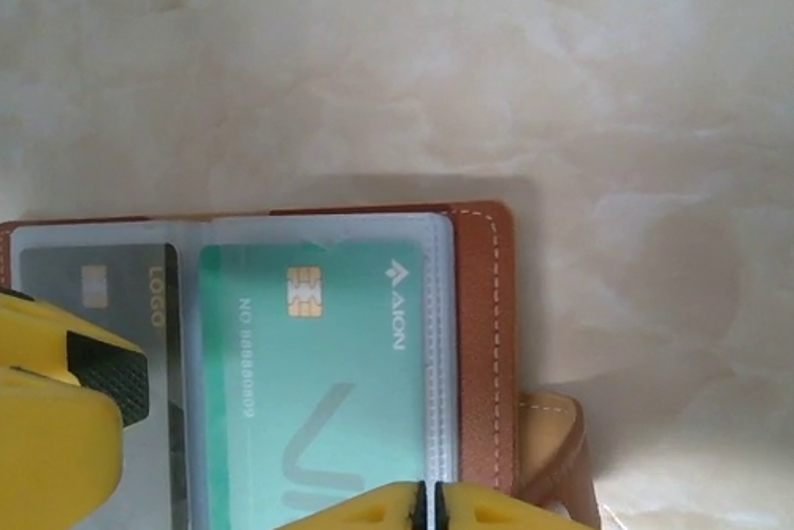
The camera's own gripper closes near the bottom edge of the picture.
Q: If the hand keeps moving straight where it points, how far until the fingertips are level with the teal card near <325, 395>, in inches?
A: About 1.8 inches.
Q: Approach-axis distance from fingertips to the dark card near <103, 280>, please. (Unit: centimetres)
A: The dark card near <103, 280> is 7.8 centimetres ahead.
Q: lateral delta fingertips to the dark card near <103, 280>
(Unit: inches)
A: Something like 3.4 inches to the left.
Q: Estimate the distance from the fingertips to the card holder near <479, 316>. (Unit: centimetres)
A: About 4.6 centimetres straight-line.
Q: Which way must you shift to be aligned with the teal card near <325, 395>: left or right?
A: It's left for the teal card near <325, 395>.
